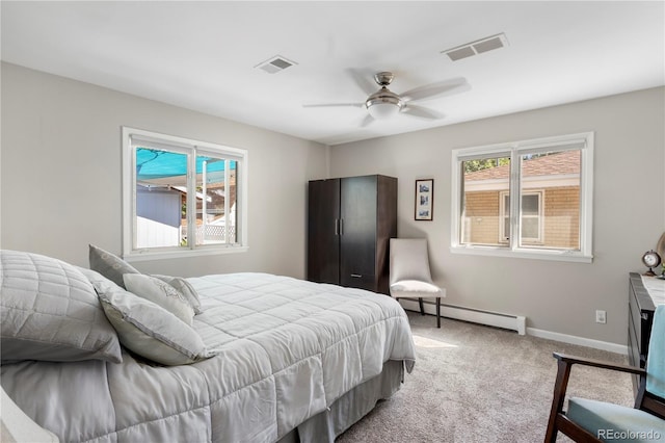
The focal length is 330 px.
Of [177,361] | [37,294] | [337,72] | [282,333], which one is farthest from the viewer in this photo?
[337,72]

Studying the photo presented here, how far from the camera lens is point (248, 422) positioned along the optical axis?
136 centimetres

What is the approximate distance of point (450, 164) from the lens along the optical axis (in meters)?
4.38

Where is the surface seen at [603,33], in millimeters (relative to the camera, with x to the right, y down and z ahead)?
(1816, -1259, 2230)

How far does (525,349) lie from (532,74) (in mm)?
2605

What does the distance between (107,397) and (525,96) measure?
3966 mm

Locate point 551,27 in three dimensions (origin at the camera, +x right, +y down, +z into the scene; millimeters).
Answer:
(1433, -1270, 2178)

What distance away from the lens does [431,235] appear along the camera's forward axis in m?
4.54

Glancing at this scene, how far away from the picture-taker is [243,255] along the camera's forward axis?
4371 millimetres

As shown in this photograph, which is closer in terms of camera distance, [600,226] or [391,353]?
[391,353]

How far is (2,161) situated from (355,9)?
294 centimetres

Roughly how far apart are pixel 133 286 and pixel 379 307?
4.84 feet

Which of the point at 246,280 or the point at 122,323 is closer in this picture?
the point at 122,323

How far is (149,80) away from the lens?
3027 mm

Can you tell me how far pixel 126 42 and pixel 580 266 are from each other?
4572mm

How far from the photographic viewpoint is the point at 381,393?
2281 mm

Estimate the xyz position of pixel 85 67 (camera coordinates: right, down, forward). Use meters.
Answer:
(-2.04, -1.28, 2.75)

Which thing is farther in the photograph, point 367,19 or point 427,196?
point 427,196

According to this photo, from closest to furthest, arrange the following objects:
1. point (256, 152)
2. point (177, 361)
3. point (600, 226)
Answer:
point (177, 361) → point (600, 226) → point (256, 152)

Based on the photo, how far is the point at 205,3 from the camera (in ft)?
6.42

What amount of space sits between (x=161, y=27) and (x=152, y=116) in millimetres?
1532

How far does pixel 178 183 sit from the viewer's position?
12.7 ft

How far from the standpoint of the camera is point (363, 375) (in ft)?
6.44
